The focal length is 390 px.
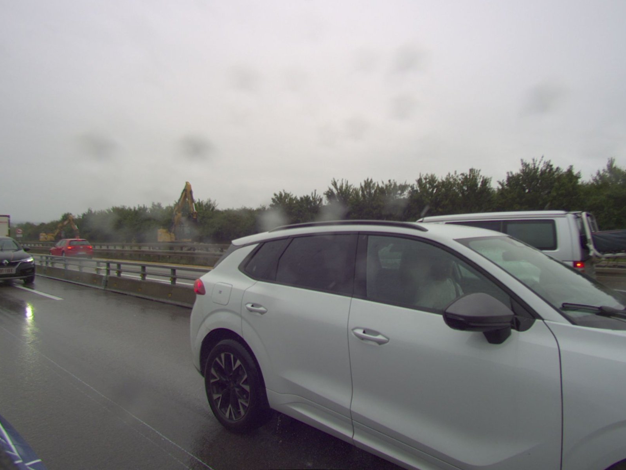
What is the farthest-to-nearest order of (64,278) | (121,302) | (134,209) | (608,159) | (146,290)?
(134,209) > (608,159) > (64,278) > (121,302) > (146,290)

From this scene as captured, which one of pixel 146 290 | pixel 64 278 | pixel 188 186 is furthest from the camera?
pixel 188 186

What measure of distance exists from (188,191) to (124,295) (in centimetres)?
3802

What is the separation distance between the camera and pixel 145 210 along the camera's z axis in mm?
77544

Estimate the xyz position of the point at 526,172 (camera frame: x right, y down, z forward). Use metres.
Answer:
(18.93, -5.35, 34.79)

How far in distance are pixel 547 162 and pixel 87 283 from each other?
35099 millimetres

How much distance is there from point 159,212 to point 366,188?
47.6 metres

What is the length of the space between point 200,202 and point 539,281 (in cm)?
6759

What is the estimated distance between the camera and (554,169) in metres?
33.4

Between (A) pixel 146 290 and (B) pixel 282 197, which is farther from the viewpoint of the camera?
(B) pixel 282 197

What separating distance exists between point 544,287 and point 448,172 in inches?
1575

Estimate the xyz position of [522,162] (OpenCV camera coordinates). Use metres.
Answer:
(19.07, -6.42, 35.53)

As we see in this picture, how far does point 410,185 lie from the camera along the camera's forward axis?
1669 inches

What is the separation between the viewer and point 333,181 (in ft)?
162

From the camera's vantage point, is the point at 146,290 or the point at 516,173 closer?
the point at 146,290

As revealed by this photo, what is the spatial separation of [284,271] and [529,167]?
3766 centimetres

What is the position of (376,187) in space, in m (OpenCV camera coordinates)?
(7.58, -5.54, 46.63)

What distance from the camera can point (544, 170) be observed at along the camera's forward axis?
33293 mm

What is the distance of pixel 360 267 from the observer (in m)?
3.66

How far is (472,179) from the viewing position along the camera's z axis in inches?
1489

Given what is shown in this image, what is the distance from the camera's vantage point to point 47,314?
7.75 meters

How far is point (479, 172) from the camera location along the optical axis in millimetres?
38270

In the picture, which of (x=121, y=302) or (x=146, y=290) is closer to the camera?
(x=146, y=290)
